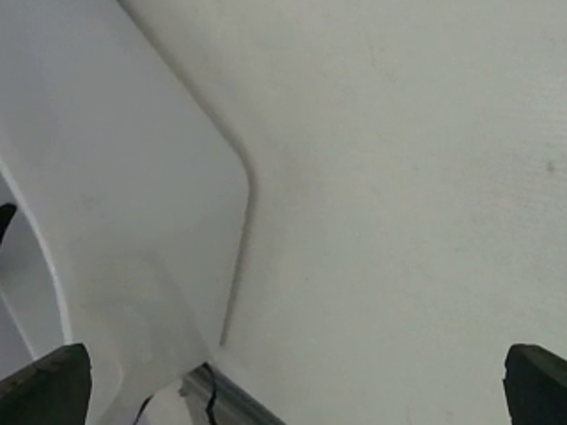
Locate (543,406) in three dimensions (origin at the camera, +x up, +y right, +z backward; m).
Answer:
(-0.035, 0.047, -0.122)

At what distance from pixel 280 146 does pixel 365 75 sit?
0.332 feet

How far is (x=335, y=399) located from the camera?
1.563 ft

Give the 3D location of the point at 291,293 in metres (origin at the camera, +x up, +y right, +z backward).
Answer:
(-0.055, 0.006, -0.476)

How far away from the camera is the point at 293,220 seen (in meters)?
0.437

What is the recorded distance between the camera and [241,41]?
412mm

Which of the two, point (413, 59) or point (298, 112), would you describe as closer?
point (413, 59)

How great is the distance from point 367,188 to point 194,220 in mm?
127

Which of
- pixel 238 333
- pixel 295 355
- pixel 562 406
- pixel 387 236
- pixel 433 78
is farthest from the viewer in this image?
pixel 238 333

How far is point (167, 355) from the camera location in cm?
54.2

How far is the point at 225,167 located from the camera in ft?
1.475

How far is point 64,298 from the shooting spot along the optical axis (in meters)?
0.382

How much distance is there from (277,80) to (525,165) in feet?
0.561

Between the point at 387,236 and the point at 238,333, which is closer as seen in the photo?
the point at 387,236

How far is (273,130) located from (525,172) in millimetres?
183

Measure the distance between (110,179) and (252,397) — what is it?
0.288m

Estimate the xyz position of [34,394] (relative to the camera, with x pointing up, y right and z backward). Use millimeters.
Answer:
(-31, -43, -118)

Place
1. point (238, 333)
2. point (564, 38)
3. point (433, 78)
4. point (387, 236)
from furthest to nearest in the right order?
1. point (238, 333)
2. point (387, 236)
3. point (433, 78)
4. point (564, 38)

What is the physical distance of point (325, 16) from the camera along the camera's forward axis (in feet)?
1.108

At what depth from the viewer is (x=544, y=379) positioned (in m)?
0.122

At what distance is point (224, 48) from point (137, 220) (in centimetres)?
11.8

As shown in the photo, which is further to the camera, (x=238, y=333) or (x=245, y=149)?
(x=238, y=333)

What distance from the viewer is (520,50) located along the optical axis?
249 mm
